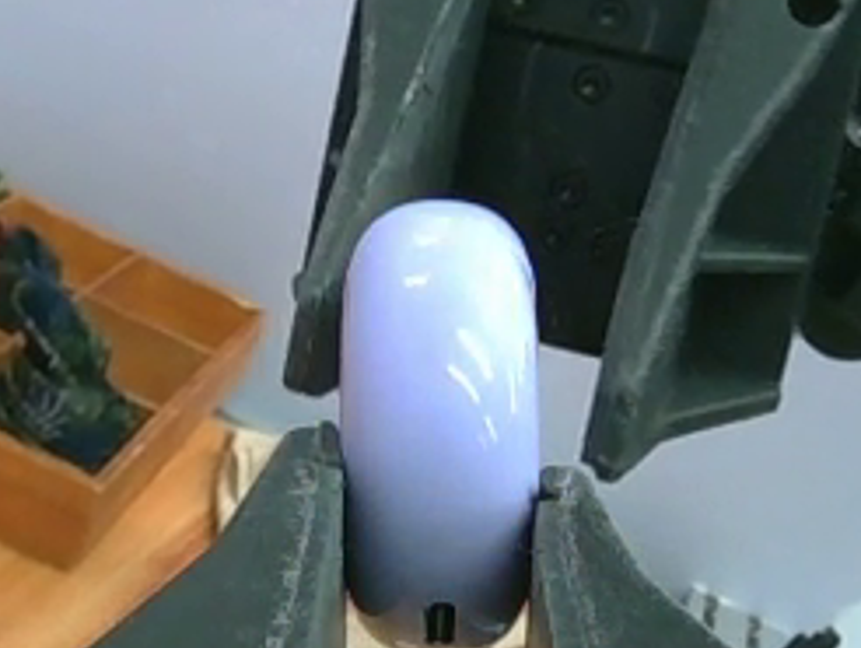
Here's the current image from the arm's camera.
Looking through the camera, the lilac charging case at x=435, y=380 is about 5.0 inches away.
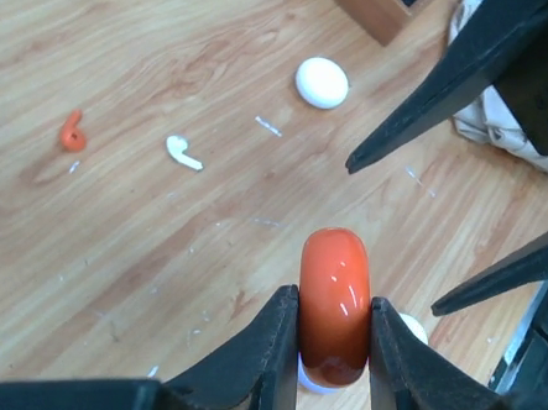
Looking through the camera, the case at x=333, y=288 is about 5.1 inches away.
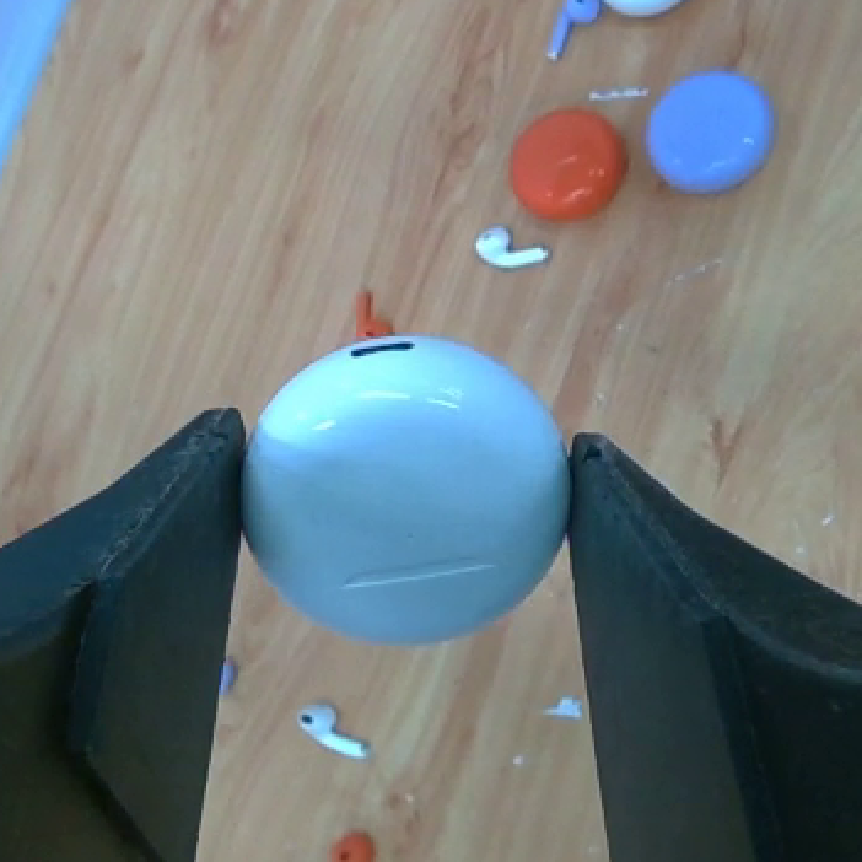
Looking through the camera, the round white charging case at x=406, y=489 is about 5.1 inches away.
